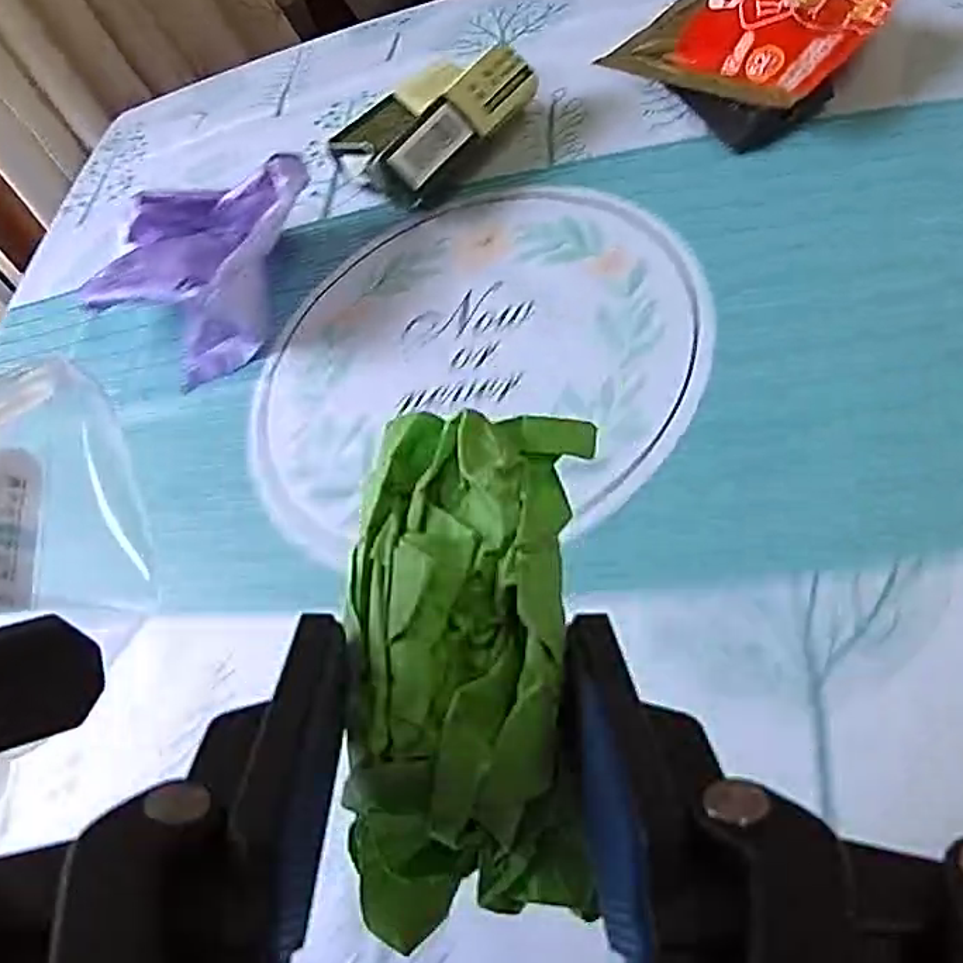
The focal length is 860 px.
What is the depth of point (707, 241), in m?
0.34
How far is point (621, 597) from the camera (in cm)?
26.8
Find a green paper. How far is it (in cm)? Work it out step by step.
Position in the image: (461, 787)
Endpoints: (357, 682), (562, 681)
Size in the image = √((562 − 357)² + (682 − 681)²) = 205 px
Actual size ≈ 2.7 cm
Depth = focal length × actual size ÷ size in the image = 860 × 2.7 ÷ 205 = 11.3 cm
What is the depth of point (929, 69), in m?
0.36
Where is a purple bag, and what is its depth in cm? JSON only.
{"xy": [194, 248], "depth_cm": 40.2}
